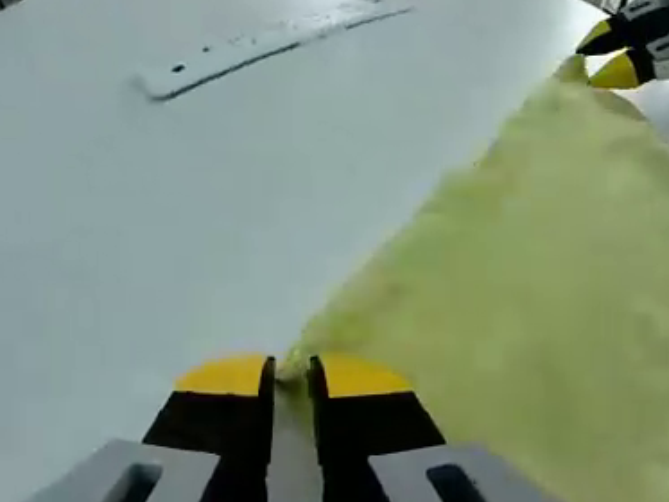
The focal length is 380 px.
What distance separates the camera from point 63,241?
0.16 metres

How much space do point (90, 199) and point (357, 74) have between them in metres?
0.20

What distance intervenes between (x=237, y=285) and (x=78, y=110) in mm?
195

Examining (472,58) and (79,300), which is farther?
(472,58)

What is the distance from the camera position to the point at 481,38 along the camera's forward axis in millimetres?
309

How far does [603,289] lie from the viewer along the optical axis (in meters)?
0.16

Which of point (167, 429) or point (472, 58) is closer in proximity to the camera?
point (167, 429)

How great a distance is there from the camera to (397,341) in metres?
0.14

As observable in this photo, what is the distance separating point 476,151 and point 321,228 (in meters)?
0.11

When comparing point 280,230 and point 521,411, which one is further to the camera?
point 280,230

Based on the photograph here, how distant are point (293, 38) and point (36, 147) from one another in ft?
0.72

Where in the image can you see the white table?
[58,216]

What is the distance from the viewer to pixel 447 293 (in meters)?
0.16

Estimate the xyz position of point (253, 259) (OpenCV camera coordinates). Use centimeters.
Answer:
(-3.5, 0.4, 16.4)

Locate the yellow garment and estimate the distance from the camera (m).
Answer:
(560,285), 0.159 m

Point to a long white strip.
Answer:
[262, 43]

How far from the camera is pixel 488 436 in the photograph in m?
0.12

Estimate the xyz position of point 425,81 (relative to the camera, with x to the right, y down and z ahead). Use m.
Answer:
(0.070, -0.121, 0.253)

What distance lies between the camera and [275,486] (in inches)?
4.49

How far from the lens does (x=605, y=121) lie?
0.787ft
